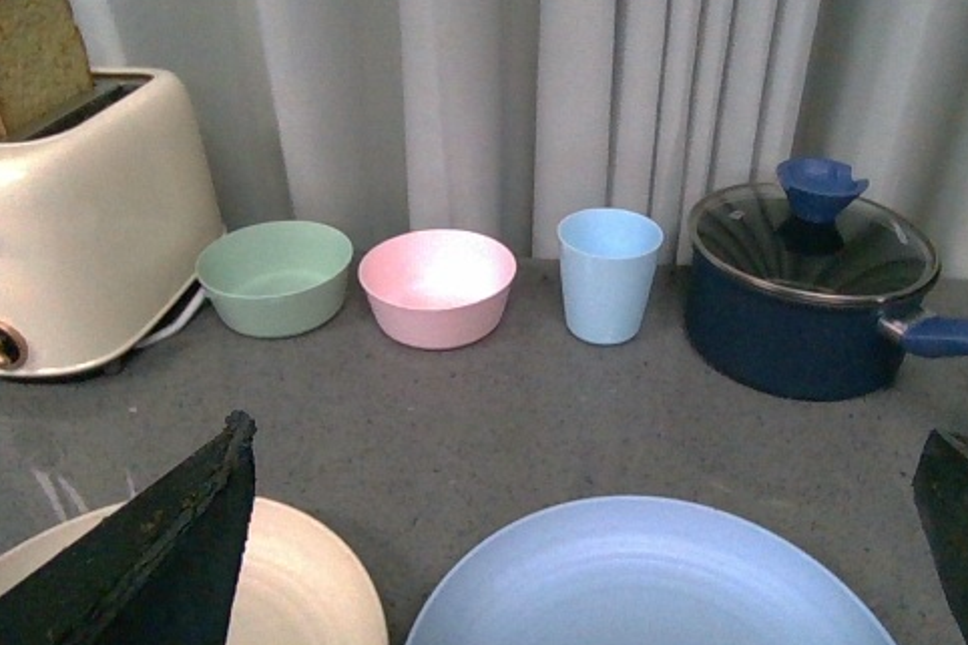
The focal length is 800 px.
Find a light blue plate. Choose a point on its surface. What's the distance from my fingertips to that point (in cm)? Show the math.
Where the fingertips would meet: pixel (575, 452), depth: about 10.0 cm
Light blue plate: pixel (663, 635), depth: about 37.9 cm
Forward = object depth - fingertip depth = 37.9 - 10.0 = 27.9 cm
Right of the fingertips: about 6.4 cm
Down from the fingertips: about 15.0 cm
Total distance = sqrt(forward^2 + right^2 + down^2) = sqrt(27.9^2 + 6.4^2 + 15.0^2) = 32.3 cm
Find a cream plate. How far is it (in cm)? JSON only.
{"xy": [302, 635], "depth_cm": 37.3}
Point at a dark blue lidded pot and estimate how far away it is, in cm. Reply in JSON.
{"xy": [814, 286], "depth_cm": 49.9}
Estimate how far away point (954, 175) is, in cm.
65.2
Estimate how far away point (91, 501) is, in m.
0.46
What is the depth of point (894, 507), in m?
0.45
